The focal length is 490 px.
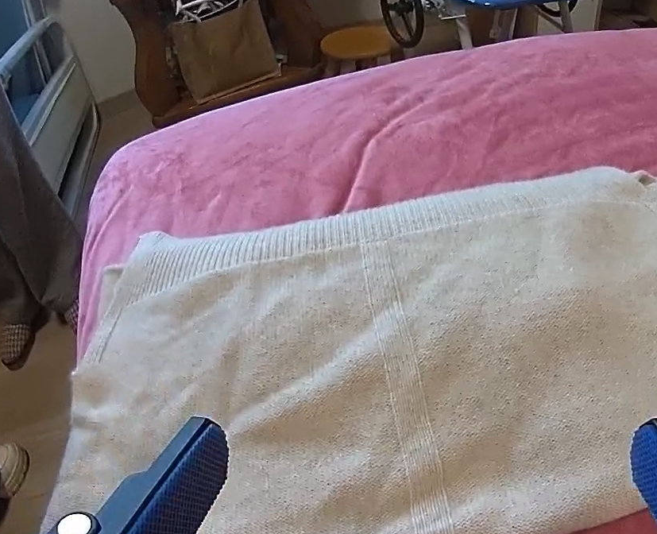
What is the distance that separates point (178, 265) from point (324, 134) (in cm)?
22.3

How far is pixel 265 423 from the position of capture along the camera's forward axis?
27.0 centimetres

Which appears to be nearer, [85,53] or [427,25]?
[427,25]

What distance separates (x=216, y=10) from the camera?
3.884 feet

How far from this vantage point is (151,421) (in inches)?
11.22

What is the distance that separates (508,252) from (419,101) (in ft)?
0.93

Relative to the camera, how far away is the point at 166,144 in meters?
0.56

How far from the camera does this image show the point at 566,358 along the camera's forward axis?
9.75 inches

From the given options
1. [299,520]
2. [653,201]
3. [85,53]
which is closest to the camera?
[299,520]

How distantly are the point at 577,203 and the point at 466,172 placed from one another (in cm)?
12.2

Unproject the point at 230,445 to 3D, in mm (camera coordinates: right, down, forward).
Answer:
(-60, 102, 268)

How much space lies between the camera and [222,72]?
51.14 inches

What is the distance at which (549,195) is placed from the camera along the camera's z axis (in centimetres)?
32.7

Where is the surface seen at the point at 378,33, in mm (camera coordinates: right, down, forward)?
(123, -685, 1312)

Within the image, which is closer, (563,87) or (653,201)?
(653,201)

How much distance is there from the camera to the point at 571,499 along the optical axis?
8.18 inches

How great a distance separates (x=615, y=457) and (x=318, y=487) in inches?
6.35

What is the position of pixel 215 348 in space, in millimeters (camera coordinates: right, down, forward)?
(-73, 51, 304)

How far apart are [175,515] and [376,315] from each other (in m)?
0.22

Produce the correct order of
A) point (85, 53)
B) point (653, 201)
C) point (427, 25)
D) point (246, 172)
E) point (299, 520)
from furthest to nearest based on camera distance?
point (85, 53), point (427, 25), point (246, 172), point (653, 201), point (299, 520)

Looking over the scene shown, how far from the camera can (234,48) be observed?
1258mm

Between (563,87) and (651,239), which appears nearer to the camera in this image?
(651,239)

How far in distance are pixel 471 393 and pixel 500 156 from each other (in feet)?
0.84
